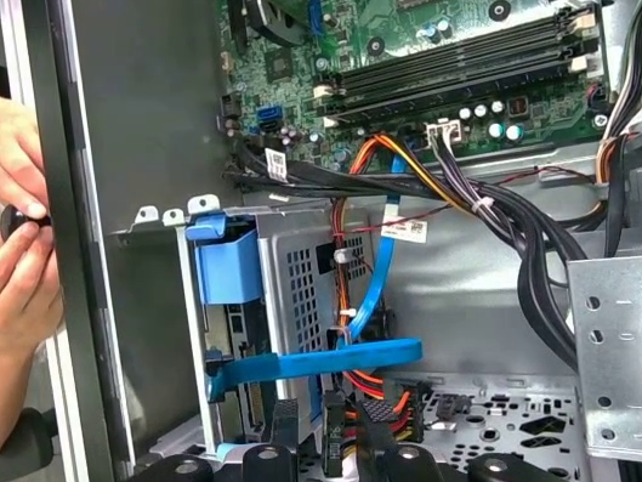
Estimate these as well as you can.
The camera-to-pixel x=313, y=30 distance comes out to 31.4 centimeters.
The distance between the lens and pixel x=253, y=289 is 21.0 centimeters.
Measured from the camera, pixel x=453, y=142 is 27.5 centimeters away.
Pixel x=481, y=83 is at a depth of 26.7 centimeters.
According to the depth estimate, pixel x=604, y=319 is 14.6 centimeters from the camera.
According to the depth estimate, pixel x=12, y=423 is 58.2 centimeters from the camera.
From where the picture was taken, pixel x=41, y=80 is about 22.2 centimeters away.
